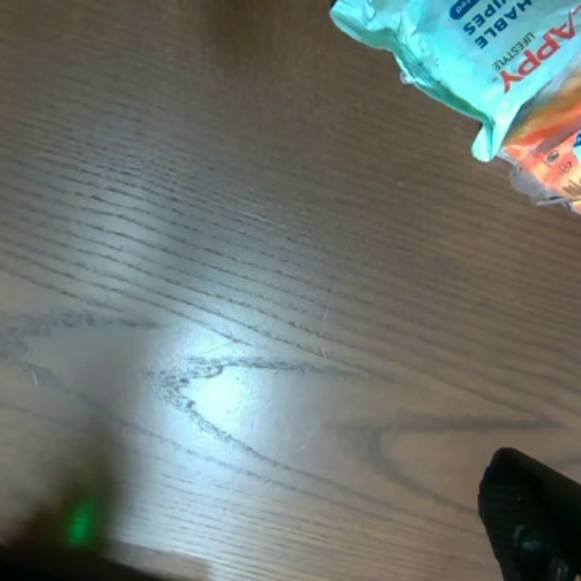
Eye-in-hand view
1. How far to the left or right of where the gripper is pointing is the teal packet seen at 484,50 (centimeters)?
Approximately 8.5 cm to the right.
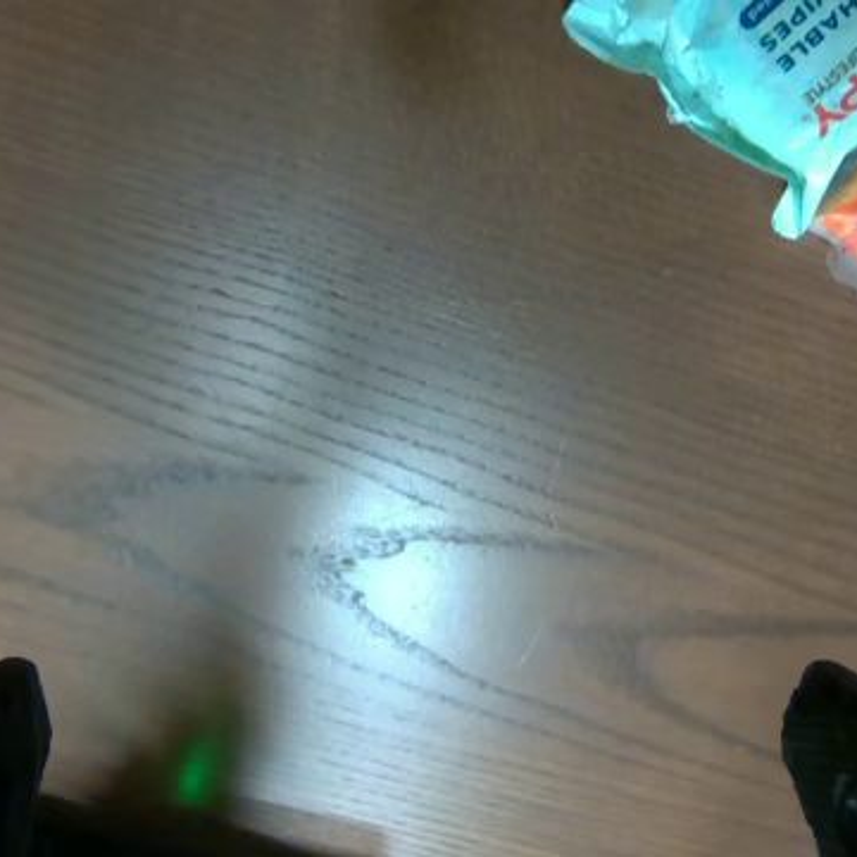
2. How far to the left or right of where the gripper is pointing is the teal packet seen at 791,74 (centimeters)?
Approximately 8.5 cm to the right.
